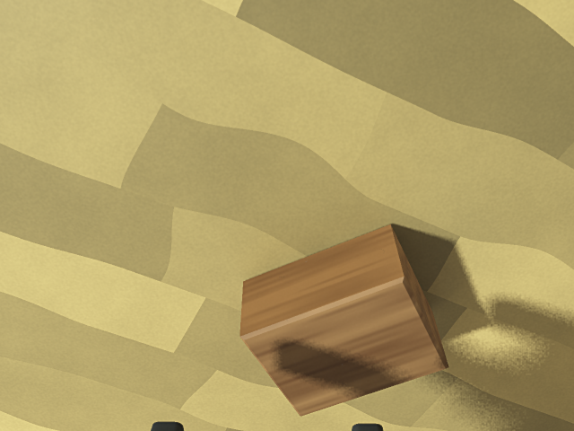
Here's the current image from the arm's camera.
How far off is the block at 342,323 from whoever took this picture?
[1] 2.8 in
[2] 5.7 in
[3] 1.4 in
[4] 0.7 in

2

How far off is the surface at 300,67 from whoever took this picture?
[1] 3.5 in
[2] 7.6 in
[3] 5.2 in
[4] 11.2 in

3

How far off is the surface at 16,157 from whoever took this picture?
[1] 3.5 in
[2] 5.6 in

2

How far off is the surface at 328,40 from whoever took this picture?
[1] 5.0 in
[2] 2.5 in

1

How far off is the surface at 169,155 from whoever took this picture?
[1] 2.3 in
[2] 5.6 in
[3] 3.6 in
[4] 8.8 in

2

How far off is the surface at 147,410 from whoever took this picture?
[1] 19.0 in
[2] 4.9 in
[3] 7.7 in
[4] 12.1 in

3

Depth estimate for the surface at 314,365, please.
[1] 26.9 in
[2] 6.0 in
[3] 12.7 in
[4] 56.9 in

2

